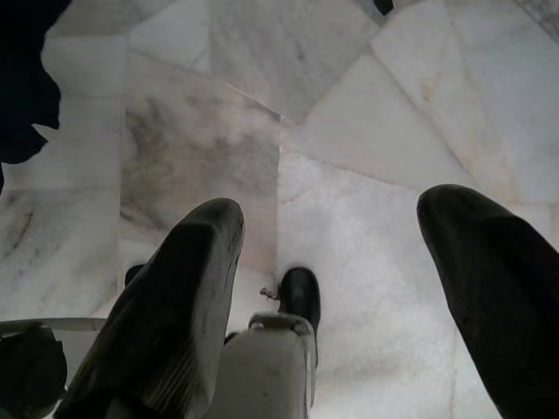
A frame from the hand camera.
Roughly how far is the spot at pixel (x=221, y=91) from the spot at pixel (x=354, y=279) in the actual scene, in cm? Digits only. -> 41.3
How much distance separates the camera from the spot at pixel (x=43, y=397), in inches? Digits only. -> 12.7
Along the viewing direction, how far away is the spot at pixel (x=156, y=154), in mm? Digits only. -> 639
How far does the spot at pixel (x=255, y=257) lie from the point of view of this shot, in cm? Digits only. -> 62.5
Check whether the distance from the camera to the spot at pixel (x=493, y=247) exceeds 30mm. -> yes
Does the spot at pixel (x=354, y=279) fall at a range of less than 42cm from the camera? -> no
